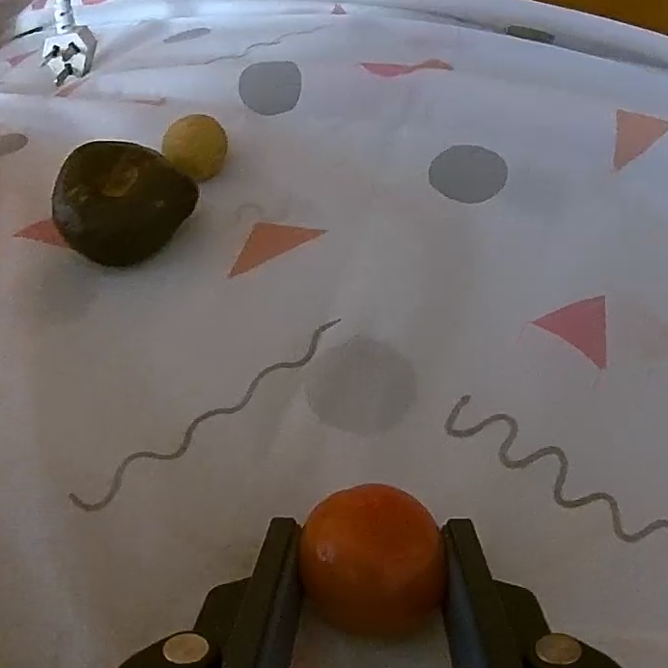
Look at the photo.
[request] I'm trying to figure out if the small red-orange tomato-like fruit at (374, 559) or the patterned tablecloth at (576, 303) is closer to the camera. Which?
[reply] the small red-orange tomato-like fruit
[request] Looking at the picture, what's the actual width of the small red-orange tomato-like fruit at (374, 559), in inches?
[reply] 1.1in
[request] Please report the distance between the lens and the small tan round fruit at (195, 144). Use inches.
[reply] 8.1in
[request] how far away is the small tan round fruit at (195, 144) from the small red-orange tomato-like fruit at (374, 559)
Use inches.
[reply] 6.8in
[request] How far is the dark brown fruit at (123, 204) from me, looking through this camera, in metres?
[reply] 0.173m
